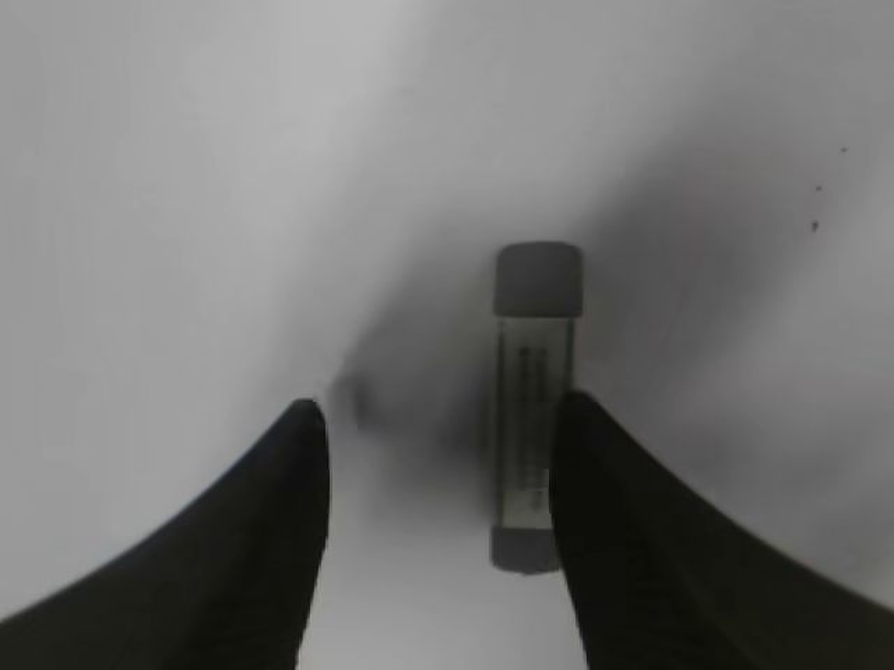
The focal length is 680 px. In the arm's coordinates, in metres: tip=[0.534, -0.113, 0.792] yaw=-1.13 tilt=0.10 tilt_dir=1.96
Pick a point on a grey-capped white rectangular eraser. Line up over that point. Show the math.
Grey-capped white rectangular eraser: at (534, 406)
Spot straight below the gripper: (443, 449)
Offset right in the picture ≈ 0.015 m
Offset up in the picture ≈ 0.011 m
Picture right, in the arm's axes = (cos(yaw), sin(yaw)) = (cos(-1.13), sin(-1.13)) = (0.427, -0.904)
Picture up, in the arm's axes = (-sin(yaw), cos(yaw)) = (0.904, 0.427)
Move = offset right · picture right + offset up · picture up = 0.015 · (0.427, -0.904) + 0.011 · (0.904, 0.427) = (0.016, -0.009) m
New position = tip + move = (0.534, -0.113) + (0.016, -0.009) = (0.550, -0.122) m
Distance to move = √(0.016² + (-0.009)²) = 0.018 m
Already lined up (within 0.02 m)? 0.018 < 0.02, so yes
